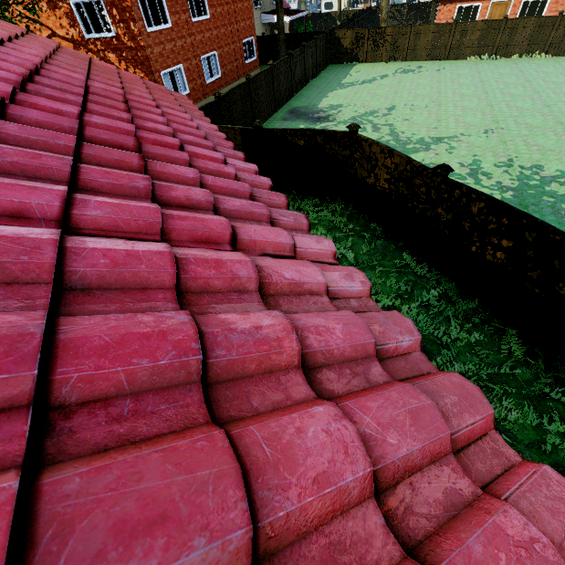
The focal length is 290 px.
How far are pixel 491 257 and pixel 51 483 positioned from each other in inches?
282

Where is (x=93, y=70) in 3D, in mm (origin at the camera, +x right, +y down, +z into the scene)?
(-3279, -3669, 5039)

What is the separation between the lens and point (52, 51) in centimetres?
498

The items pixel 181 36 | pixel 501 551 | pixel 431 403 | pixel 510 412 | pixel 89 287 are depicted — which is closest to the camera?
pixel 501 551

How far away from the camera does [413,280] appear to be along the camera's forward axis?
24.3 feet

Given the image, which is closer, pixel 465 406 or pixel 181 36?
pixel 465 406

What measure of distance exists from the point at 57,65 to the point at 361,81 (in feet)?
74.5

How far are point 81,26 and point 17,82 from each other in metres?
17.4

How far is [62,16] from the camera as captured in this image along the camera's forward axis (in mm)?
14462

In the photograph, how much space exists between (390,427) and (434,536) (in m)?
0.35

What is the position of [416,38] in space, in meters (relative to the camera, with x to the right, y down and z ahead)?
(10.92, -19.86, 23.75)

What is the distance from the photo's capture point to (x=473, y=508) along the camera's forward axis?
44.7 inches

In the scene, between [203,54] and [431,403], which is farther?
[203,54]

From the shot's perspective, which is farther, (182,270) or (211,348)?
(182,270)

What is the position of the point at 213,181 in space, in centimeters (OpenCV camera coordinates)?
(-69, -100, 289)

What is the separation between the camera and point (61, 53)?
5129 mm

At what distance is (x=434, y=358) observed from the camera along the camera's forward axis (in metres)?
5.90

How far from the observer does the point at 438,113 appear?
15.6 m

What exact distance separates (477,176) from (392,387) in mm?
12287

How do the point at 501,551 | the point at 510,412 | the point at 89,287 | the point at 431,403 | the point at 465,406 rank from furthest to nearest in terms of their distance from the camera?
1. the point at 510,412
2. the point at 465,406
3. the point at 431,403
4. the point at 89,287
5. the point at 501,551

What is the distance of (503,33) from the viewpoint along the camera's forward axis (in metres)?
21.9

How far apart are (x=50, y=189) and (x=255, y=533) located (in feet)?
6.03

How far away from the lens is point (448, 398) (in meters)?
1.54
